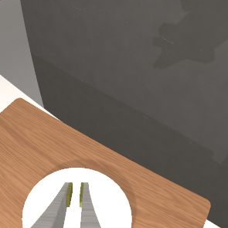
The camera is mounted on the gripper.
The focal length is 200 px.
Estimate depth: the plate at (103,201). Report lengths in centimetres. 40.2 centimetres, roughly.
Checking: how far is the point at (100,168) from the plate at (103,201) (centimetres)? Estimated: 8.3 centimetres.
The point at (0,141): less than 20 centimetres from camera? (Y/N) N
